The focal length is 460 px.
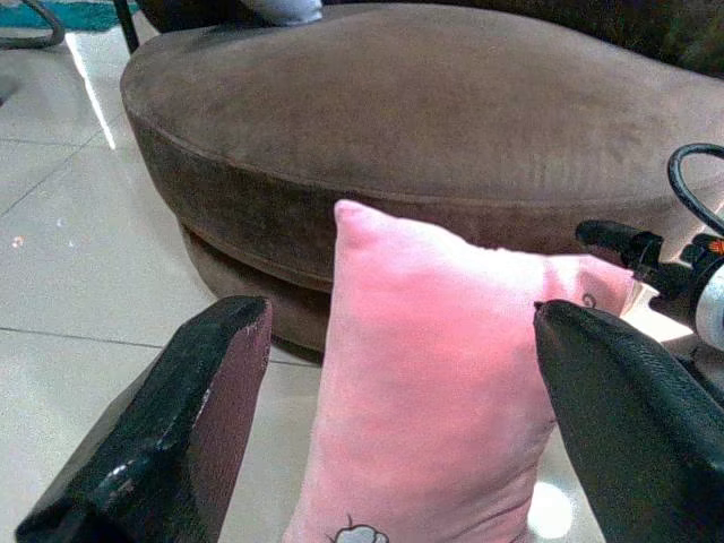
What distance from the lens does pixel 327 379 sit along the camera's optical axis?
0.416 meters

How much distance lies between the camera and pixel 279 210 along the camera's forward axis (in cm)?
43.8

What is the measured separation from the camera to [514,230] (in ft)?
1.336

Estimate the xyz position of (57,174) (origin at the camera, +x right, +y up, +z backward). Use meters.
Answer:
(-0.684, 0.214, -1.009)

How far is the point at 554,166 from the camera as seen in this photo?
0.387m

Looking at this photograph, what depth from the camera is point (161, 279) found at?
78.5cm

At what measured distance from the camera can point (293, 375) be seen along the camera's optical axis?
2.104ft

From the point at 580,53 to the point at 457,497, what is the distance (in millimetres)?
469

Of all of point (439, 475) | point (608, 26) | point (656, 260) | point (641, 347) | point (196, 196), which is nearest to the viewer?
point (641, 347)

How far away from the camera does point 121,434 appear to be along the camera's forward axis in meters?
0.060

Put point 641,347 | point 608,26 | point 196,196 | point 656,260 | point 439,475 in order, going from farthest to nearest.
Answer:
point 608,26
point 196,196
point 439,475
point 656,260
point 641,347

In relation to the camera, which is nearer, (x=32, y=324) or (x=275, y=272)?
(x=275, y=272)

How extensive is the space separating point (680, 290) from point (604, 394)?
0.842 feet

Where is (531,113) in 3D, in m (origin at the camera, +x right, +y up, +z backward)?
(0.147, 0.141, -0.411)

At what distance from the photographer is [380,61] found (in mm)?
449

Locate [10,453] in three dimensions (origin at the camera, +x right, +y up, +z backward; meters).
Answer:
(-0.447, -0.228, -0.575)

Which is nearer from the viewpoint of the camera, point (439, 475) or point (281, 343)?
point (439, 475)

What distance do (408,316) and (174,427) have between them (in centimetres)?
30.3

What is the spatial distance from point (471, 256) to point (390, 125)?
0.136 m

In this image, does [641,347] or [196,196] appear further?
[196,196]

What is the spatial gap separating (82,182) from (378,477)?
0.941 metres

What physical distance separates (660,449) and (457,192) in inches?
13.30

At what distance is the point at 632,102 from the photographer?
1.446 ft
